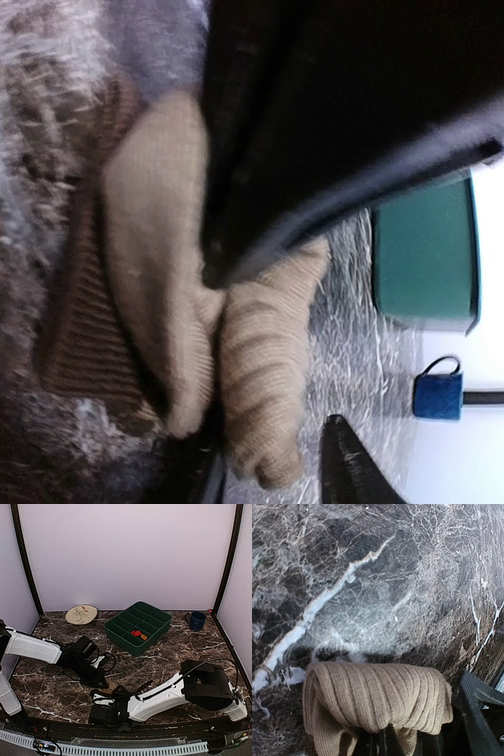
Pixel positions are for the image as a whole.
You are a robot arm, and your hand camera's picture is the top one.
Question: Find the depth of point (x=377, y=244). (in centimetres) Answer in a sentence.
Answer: Measured from the camera, point (x=377, y=244) is 27.2 centimetres away.

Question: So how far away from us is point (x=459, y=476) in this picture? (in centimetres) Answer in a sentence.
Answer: Seen from the camera, point (x=459, y=476) lies at a depth of 56.7 centimetres.

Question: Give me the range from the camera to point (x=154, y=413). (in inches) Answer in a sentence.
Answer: Measured from the camera, point (x=154, y=413) is 3.1 inches away.

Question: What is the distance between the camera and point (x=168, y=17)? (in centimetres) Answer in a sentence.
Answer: The camera is separated from point (x=168, y=17) by 8.7 centimetres.

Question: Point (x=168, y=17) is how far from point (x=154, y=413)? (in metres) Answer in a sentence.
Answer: The straight-line distance between point (x=154, y=413) and point (x=168, y=17) is 0.107 metres.

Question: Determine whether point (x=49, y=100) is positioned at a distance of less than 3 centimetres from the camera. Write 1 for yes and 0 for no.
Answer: 0

